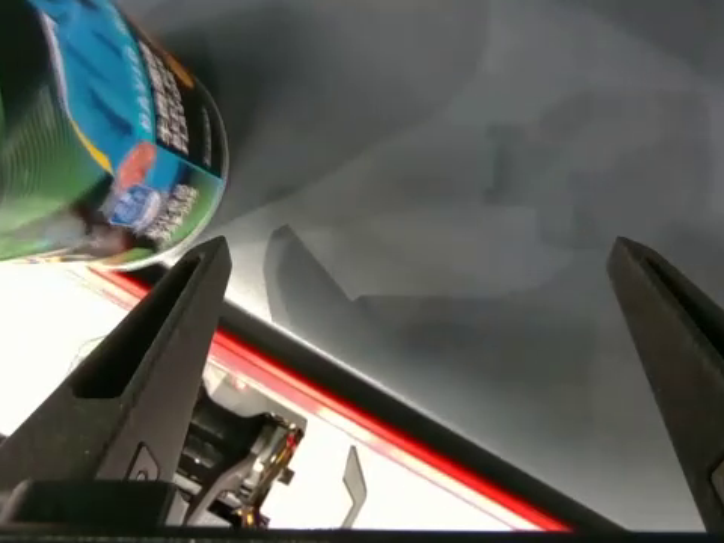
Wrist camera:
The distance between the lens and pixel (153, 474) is 0.08 m.
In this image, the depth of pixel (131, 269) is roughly 0.15 m.
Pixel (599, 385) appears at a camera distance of 0.14 m.
